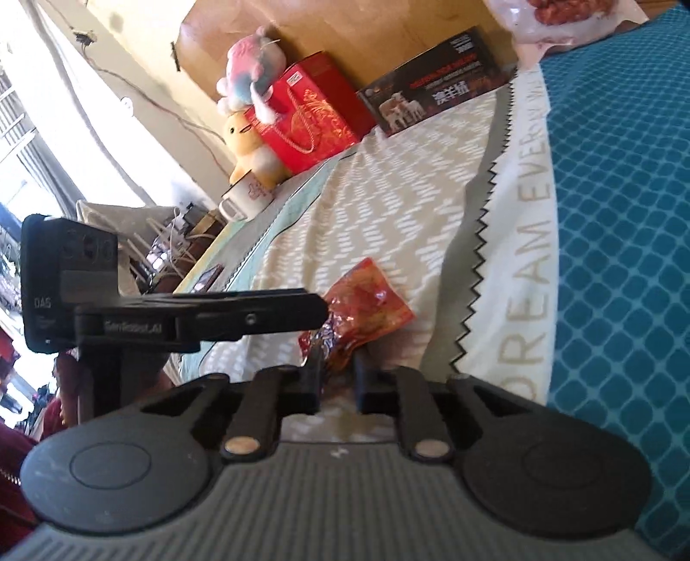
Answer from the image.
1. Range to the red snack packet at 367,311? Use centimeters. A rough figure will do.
15
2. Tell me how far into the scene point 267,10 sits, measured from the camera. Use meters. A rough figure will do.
0.49
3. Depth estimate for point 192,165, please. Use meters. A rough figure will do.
0.89
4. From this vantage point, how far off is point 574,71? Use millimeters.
191
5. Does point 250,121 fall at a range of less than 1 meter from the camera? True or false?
true
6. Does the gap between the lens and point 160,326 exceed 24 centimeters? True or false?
false
